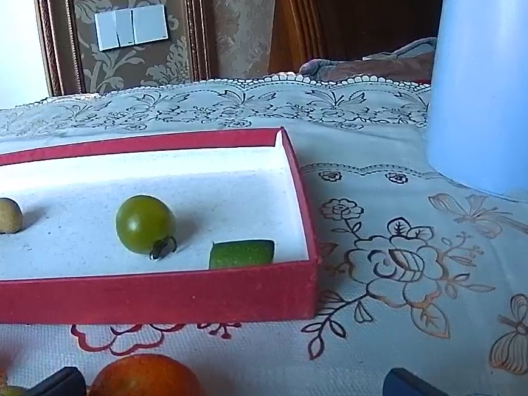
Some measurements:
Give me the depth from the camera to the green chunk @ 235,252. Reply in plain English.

The range from the camera to the green chunk @ 235,252 is 20.8 centimetres.

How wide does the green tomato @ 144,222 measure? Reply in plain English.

From the image, the width of the green tomato @ 144,222 is estimated at 3.4 centimetres.

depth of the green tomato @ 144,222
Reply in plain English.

The green tomato @ 144,222 sits 24.9 centimetres from the camera.

